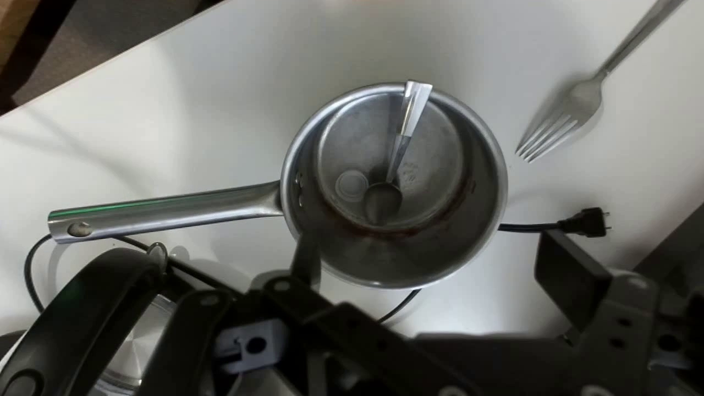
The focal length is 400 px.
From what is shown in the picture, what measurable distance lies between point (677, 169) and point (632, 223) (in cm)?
5.7

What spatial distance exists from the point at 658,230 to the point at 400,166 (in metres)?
0.242

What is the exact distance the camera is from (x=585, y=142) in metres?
0.335

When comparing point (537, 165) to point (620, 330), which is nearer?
point (620, 330)

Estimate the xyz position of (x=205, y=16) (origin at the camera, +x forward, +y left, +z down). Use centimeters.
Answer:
(31.8, 11.7, -14.5)

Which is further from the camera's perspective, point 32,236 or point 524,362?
point 32,236

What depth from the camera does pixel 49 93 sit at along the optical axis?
0.353 metres

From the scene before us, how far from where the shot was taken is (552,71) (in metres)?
0.314

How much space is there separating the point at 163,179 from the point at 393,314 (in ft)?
0.857

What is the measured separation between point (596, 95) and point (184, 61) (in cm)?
32.8

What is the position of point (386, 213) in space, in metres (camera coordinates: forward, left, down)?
(0.350, -0.028, 0.011)

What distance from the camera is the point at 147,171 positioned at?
1.238ft

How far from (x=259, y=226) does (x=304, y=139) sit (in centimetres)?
15.5

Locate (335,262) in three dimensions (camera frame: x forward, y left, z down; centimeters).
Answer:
(31.9, 1.5, 4.9)

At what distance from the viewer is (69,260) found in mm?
423

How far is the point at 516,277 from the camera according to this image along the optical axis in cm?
38.8

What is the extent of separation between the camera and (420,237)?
0.354 metres

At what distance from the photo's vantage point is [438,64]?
1.045 ft

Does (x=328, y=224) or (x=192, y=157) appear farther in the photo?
(x=192, y=157)

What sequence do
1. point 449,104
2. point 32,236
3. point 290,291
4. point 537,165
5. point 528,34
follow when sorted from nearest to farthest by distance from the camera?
point 290,291 → point 449,104 → point 528,34 → point 537,165 → point 32,236

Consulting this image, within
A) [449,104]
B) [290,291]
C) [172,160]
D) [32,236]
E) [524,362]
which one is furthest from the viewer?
[32,236]

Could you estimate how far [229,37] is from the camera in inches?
12.71
